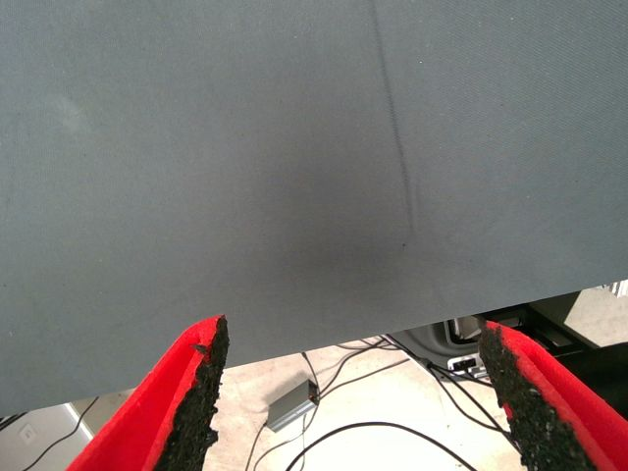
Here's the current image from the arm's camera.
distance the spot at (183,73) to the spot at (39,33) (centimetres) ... 7.2
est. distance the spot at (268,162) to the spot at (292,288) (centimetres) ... 8.6
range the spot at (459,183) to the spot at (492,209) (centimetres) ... 2.9
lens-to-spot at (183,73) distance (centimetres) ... 20.3
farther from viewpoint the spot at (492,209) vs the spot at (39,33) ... spot at (492,209)
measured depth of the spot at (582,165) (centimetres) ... 23.2
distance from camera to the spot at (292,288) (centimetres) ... 25.8
